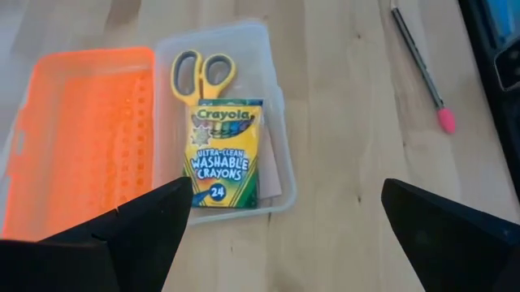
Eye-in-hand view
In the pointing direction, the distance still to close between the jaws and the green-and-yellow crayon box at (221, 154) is 131 millimetres.
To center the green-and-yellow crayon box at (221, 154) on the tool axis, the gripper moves 48 millimetres to the left and 33 millimetres down.
